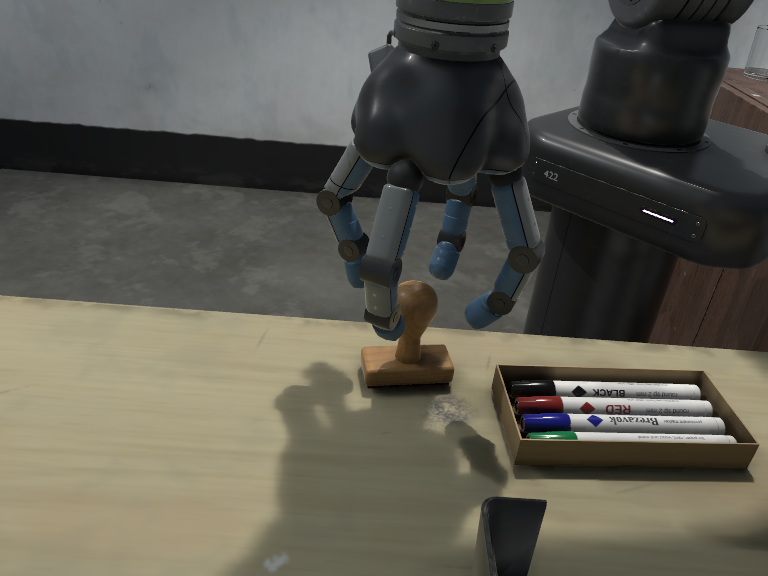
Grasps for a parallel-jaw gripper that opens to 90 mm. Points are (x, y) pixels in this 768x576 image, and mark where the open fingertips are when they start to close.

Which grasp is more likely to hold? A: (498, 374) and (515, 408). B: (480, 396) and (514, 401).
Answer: B

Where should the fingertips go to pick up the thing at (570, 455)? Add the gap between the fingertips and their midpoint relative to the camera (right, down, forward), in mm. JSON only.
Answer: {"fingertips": [[481, 386], [532, 396]], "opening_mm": 35, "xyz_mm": [85, 71, 444]}

